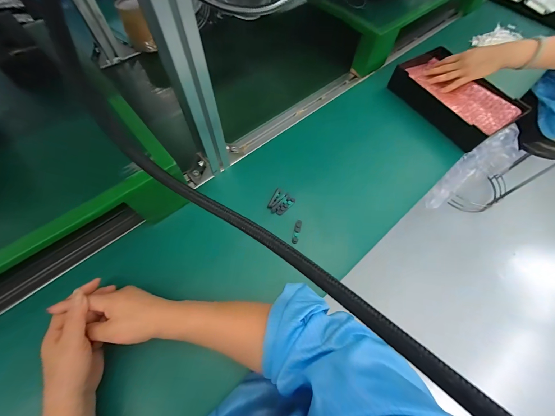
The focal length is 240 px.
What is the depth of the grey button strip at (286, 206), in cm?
43.7
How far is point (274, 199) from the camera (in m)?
0.440
